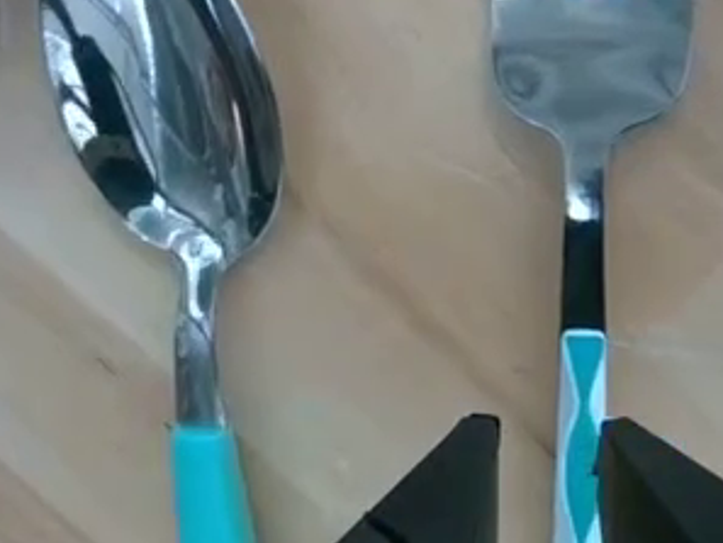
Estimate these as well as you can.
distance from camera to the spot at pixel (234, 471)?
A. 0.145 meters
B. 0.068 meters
A. 0.145 meters

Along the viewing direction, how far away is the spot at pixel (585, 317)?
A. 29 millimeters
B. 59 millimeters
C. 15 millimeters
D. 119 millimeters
D. 119 millimeters

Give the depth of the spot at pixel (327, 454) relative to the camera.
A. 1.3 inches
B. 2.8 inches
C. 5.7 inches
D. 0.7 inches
C. 5.7 inches

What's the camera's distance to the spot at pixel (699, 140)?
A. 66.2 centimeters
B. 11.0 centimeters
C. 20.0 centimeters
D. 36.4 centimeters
B. 11.0 centimeters

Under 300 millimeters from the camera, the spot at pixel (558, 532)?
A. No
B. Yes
B. Yes

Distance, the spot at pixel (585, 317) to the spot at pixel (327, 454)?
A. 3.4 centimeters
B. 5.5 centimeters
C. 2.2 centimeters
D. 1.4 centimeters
B. 5.5 centimeters

